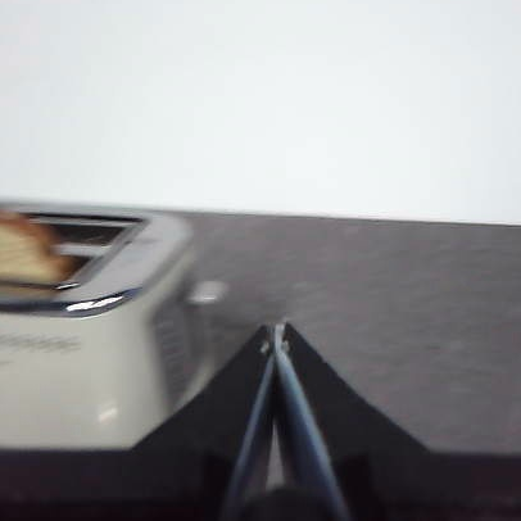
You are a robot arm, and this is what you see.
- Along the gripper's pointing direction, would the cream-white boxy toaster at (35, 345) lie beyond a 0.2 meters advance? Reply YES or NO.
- YES.
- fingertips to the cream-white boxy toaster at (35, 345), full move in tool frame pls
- Left by 18.0 centimeters, down by 16.7 centimeters and forward by 26.9 centimeters.
